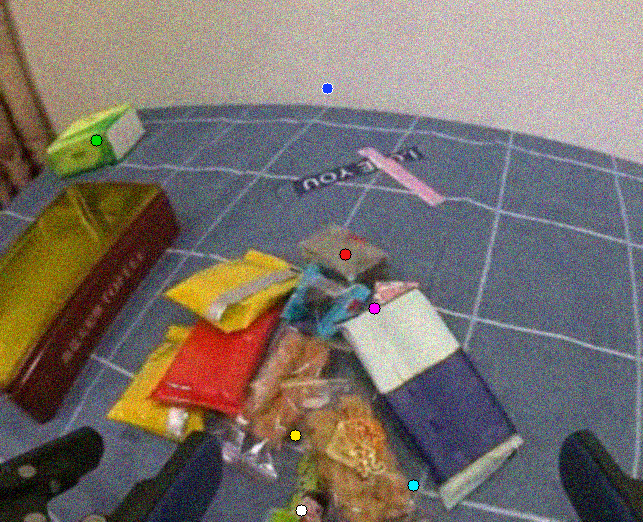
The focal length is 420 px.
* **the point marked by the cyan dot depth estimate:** 20.0 cm
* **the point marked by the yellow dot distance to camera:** 23.1 cm
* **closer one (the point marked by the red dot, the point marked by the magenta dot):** The point marked by the magenta dot
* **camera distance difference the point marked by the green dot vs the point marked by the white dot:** 34.7 cm
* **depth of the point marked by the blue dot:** 54.0 cm
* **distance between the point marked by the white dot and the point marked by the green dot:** 55.8 cm
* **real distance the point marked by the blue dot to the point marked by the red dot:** 33.4 cm
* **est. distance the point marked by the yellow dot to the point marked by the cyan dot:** 7.4 cm
